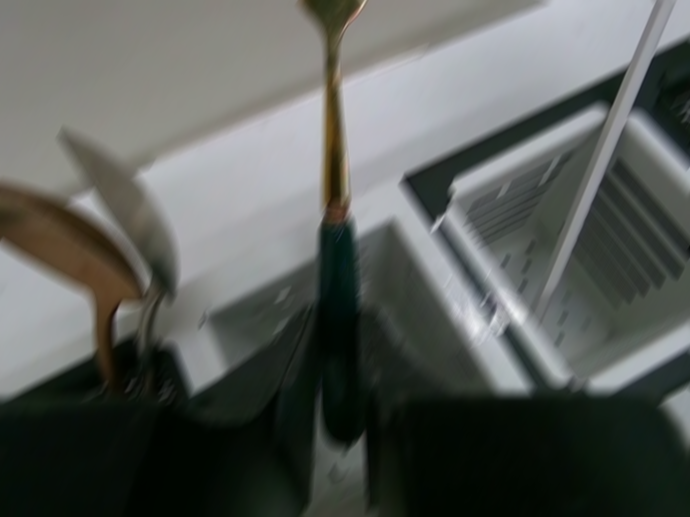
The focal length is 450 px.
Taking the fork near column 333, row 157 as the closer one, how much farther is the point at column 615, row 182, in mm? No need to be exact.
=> 50 millimetres
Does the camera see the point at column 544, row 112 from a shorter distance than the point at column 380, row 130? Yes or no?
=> yes
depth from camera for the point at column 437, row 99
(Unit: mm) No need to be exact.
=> 330 millimetres
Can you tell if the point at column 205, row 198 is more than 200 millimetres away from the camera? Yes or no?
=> yes
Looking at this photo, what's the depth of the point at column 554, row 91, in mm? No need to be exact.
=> 323 millimetres
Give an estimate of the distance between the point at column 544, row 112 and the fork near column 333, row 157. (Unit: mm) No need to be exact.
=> 92 millimetres
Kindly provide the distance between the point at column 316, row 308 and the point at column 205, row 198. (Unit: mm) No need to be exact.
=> 208 millimetres
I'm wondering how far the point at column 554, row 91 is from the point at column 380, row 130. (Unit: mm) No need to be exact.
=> 129 millimetres
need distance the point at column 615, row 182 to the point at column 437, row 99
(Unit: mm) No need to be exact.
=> 178 millimetres
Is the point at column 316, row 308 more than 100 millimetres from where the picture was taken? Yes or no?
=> yes
